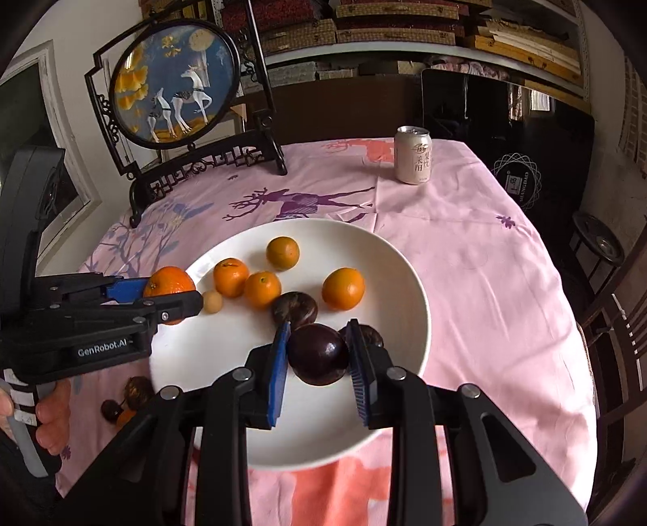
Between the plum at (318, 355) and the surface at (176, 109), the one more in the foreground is the plum at (318, 355).
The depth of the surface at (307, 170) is 470 millimeters.
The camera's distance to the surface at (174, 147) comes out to 436 millimeters.
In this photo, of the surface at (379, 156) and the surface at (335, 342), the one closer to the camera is the surface at (335, 342).
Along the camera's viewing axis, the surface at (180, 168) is 478 millimeters out.
